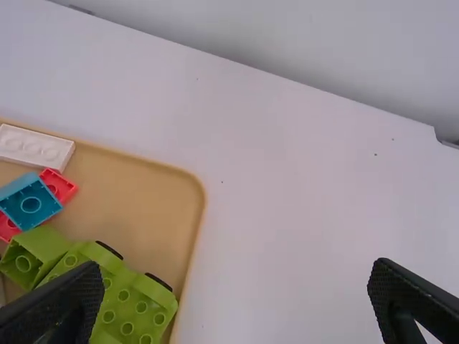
Q1. Should you shift left or right to be lined up with the blue block at (30, 203)?
[a] left [b] right
A1. a

Q2. How much reach is still needed along the approach axis to get level with the white block at (34, 147)?
[a] 678mm [b] 339mm [c] 1358mm [d] 169mm
A2. d

Q3. Looking at this frame, should the TCP go left to align with the white block at (34, 147)?
[a] Yes [b] No
A3. a

Q4. The blue block at (30, 203) — how far ahead of the fingertips along the approach axis?
[a] 112mm [b] 235mm
A4. a

